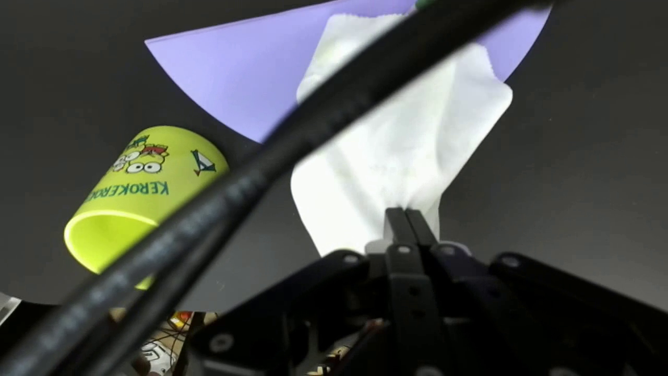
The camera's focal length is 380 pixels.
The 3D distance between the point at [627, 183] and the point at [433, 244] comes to 27.8 cm.
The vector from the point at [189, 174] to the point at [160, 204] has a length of 3.7 cm.
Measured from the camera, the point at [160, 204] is 24.4 cm away.
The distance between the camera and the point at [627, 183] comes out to 31.7 cm.
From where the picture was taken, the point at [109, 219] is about 27.9 cm away.
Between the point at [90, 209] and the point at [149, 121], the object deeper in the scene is the point at [149, 121].
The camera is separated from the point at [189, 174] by 27.4 cm.
